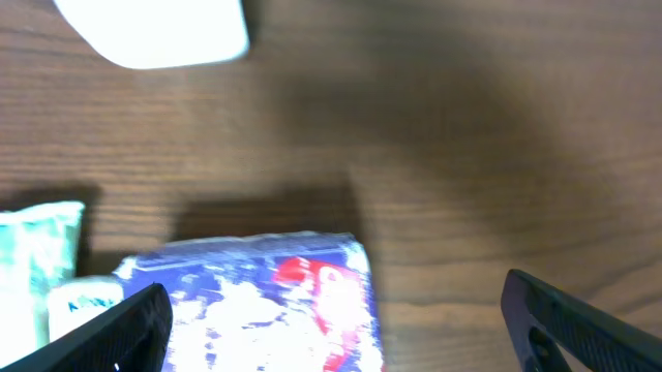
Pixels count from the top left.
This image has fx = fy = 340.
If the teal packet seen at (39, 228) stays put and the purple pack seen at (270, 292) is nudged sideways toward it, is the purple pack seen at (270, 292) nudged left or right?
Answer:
left
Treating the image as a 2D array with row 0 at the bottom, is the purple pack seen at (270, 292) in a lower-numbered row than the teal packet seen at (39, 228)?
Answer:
yes
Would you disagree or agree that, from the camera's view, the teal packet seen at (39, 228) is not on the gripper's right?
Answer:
agree
